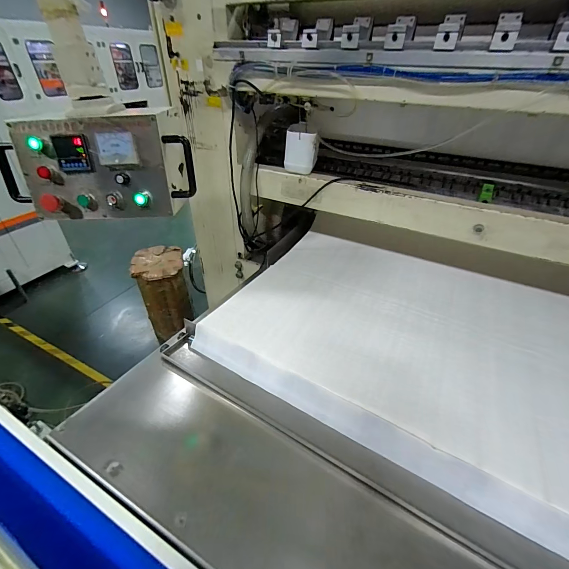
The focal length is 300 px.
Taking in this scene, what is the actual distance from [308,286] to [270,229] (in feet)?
1.405

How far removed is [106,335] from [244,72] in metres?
1.549

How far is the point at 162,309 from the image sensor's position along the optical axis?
157.3 cm

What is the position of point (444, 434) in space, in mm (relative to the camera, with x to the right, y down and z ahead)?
(349, 328, 661)

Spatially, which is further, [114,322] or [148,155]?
[114,322]

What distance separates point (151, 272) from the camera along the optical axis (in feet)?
4.931

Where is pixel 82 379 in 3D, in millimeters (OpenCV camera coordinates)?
(-1009, 476, 1510)

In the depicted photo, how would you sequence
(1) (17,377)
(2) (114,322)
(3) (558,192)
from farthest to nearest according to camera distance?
(2) (114,322)
(1) (17,377)
(3) (558,192)

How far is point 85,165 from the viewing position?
0.652 meters

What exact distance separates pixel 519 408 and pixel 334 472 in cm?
45.8

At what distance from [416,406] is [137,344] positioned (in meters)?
1.534

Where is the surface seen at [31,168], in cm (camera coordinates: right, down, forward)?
(-53.8, -24.6, 64.4)

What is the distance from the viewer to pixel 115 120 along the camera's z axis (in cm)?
60.2

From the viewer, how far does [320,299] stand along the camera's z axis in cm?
103.8

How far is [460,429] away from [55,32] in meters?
1.155

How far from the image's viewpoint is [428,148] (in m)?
1.002

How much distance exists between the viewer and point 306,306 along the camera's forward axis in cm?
100.3

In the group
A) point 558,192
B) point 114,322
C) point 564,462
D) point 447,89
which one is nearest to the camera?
point 564,462

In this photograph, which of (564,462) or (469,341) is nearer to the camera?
(564,462)

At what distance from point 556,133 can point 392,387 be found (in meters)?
0.776

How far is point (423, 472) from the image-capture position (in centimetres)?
65.1

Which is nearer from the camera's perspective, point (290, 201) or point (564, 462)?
point (564, 462)

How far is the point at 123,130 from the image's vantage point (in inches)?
24.20
